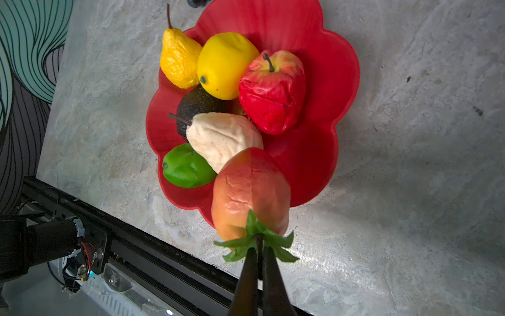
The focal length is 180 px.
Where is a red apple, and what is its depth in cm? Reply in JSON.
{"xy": [272, 81], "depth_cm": 15.1}
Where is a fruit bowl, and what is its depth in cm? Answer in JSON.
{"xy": [281, 24], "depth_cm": 20.2}
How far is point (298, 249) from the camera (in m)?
0.200
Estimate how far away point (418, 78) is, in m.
0.175
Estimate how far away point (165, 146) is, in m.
0.238
